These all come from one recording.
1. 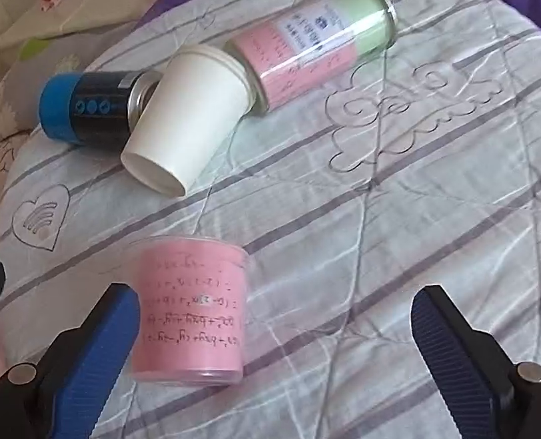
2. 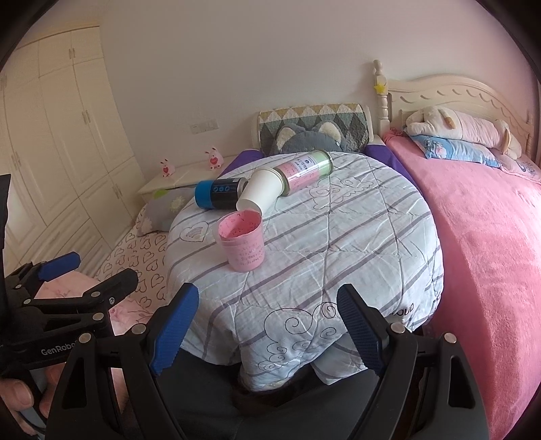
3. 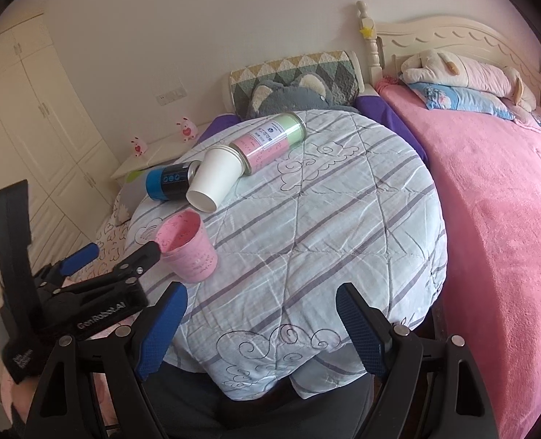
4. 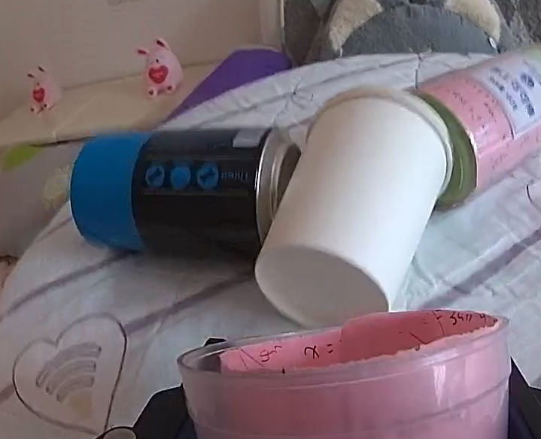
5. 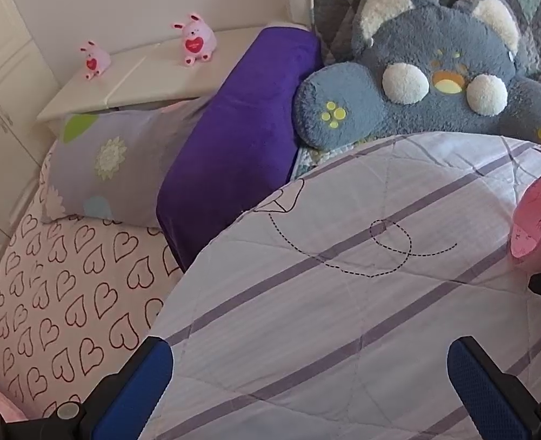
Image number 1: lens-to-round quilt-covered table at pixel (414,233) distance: 9 in
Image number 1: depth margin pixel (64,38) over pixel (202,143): 35 in
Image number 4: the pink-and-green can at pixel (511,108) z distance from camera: 8 in
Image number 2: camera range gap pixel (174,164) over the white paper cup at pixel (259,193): 55 in
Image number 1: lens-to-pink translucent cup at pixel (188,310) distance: 7 in
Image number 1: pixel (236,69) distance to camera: 11 in
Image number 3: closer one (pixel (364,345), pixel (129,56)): pixel (364,345)
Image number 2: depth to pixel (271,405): 12 in
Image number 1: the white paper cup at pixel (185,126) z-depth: 10 in
